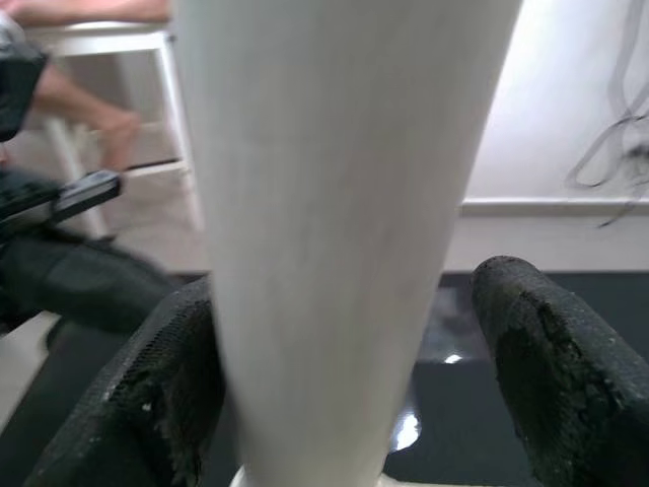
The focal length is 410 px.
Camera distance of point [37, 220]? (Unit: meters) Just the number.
0.161
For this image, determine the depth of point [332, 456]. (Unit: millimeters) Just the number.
74
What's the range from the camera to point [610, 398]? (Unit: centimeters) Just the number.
5.5
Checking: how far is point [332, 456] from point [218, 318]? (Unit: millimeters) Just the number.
33
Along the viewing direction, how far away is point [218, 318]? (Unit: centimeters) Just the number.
6.8
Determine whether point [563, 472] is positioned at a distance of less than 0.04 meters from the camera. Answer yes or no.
No.
